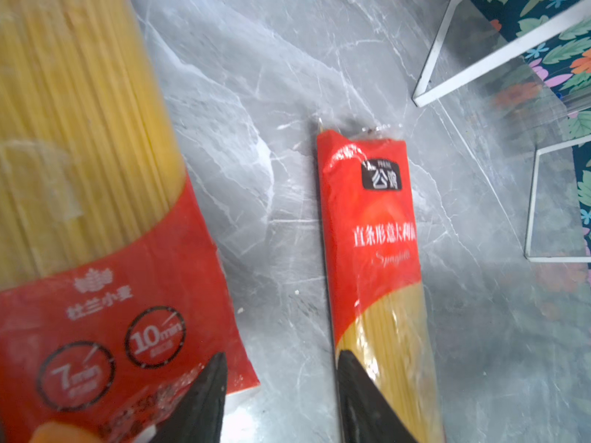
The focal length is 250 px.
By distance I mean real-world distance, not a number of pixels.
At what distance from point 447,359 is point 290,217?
0.211 metres

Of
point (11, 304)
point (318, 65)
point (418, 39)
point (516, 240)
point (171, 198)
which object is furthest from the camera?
point (516, 240)

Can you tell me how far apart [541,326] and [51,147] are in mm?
550

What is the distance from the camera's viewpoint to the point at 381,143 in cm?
18.6

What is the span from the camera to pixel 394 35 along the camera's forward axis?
262 mm

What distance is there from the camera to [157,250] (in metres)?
0.097

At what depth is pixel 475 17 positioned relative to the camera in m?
0.382

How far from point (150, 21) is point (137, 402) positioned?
0.174m

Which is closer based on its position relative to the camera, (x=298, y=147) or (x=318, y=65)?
(x=298, y=147)

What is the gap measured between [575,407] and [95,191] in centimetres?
65.6

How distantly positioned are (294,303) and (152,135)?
0.119m

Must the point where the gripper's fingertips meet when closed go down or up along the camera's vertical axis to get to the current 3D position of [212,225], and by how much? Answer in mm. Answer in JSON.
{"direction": "up", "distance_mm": 49}

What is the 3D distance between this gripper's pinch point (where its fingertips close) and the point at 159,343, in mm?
48

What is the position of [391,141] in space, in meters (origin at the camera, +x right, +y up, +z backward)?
(0.072, 0.057, -0.192)

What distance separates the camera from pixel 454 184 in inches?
11.39

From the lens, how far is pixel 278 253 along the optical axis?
159 millimetres

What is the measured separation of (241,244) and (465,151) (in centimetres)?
30.8

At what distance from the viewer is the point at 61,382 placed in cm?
7.5

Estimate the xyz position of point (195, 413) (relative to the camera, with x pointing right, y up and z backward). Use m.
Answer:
(-0.026, -0.047, -0.062)

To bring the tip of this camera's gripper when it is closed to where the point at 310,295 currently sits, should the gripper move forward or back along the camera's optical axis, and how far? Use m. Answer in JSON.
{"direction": "forward", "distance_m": 0.075}

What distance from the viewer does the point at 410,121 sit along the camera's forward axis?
25.8 centimetres

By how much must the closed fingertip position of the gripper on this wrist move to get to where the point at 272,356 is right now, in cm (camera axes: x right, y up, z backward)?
(-1.0, -2.5, -5.5)

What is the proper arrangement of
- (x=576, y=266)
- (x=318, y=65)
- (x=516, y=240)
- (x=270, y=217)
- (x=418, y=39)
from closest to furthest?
1. (x=270, y=217)
2. (x=318, y=65)
3. (x=418, y=39)
4. (x=516, y=240)
5. (x=576, y=266)

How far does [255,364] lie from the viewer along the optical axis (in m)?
0.143

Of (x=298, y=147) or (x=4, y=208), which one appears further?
(x=298, y=147)

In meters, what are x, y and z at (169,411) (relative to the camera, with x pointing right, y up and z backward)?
(-0.049, -0.069, -0.093)

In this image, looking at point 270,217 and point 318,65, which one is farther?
point 318,65
